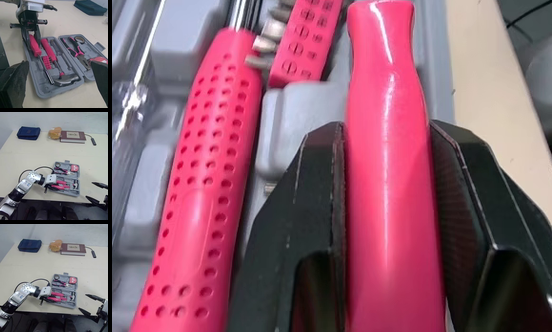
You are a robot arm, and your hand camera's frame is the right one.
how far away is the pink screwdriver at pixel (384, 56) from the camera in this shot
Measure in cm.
9.4 cm.

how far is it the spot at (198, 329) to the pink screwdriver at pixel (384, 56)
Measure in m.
0.079 m.

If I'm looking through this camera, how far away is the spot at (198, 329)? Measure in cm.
9.0 cm.

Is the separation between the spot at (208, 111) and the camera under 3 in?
No.

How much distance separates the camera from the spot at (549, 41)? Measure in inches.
12.4 in.

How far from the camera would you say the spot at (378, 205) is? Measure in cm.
7.6 cm.

